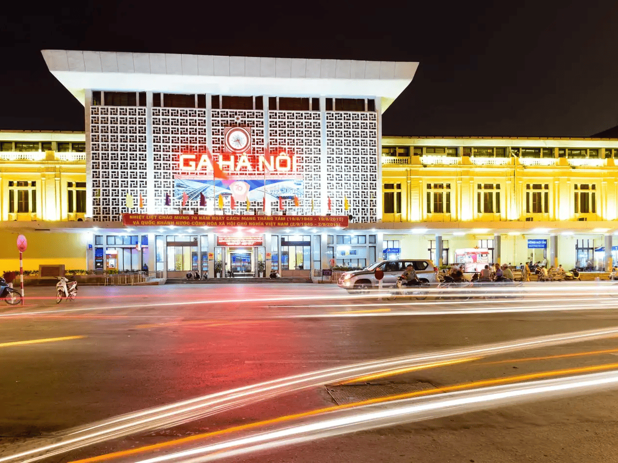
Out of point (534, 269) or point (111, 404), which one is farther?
point (534, 269)

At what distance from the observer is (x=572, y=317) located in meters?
14.4

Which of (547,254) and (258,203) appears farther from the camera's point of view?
(547,254)

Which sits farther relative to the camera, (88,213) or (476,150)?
(476,150)

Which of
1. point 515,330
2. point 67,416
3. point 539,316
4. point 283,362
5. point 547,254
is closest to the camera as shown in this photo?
point 67,416

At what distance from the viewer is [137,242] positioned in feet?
104

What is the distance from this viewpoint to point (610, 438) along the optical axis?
16.9 ft

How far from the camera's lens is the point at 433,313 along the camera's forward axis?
1477 cm

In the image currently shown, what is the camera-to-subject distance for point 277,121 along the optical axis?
32761 millimetres

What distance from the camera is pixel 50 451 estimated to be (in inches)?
169

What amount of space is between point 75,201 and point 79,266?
5147 mm

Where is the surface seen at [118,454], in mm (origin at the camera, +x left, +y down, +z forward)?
(1913, 2238, 4250)

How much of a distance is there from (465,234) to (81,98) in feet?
106

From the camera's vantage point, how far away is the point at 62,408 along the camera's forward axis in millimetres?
5524

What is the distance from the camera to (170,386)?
655 centimetres

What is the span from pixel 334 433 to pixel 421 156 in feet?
112

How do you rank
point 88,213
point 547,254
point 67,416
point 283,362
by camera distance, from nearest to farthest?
point 67,416
point 283,362
point 88,213
point 547,254

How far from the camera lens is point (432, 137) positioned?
37353mm

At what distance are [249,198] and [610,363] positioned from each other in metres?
25.5

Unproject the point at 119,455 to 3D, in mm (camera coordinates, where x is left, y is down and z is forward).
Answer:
(1890, 2237, 4221)

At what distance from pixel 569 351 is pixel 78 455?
9.16 metres

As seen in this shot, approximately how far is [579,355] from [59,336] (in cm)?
1145

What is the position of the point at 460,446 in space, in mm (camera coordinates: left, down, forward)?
(-1576, 2259, 4773)
